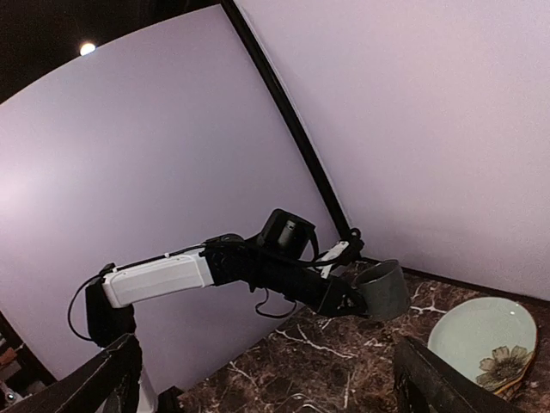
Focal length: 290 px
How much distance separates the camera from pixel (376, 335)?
~0.597 meters
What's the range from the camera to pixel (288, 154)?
~0.870 meters
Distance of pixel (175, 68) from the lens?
~0.711 meters
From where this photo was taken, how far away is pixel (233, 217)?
~0.802 meters
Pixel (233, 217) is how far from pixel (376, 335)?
~0.479 meters
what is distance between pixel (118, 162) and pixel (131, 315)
~0.381 meters
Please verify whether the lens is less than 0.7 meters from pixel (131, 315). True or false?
True
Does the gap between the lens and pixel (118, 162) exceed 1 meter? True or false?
False
